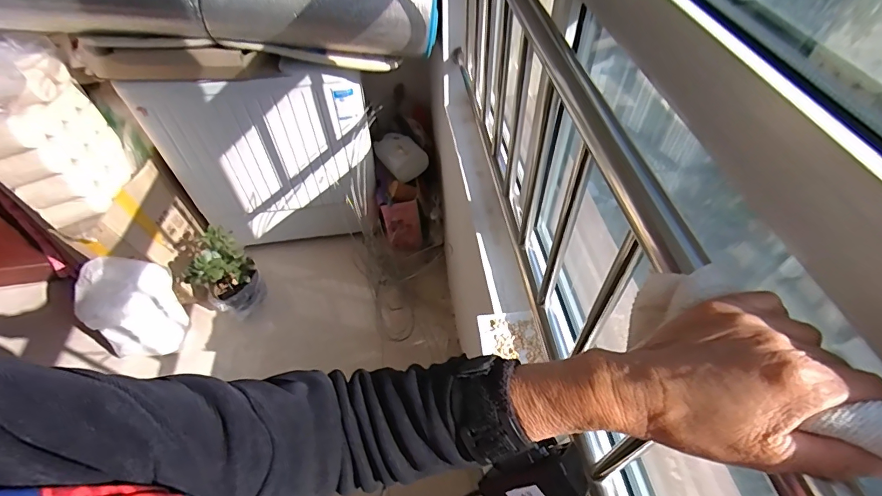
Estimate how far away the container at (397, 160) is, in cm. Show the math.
Edges: (384, 135), (419, 175)
True span ≈ 22.0 cm
Apparent span = √((419 - 384)² + (175 - 135)²) = 53 px
Focal length ≈ 430 px
Distance from the camera = focal length × true span / apparent span = 430 × 22.0 / 53 = 178.5 cm
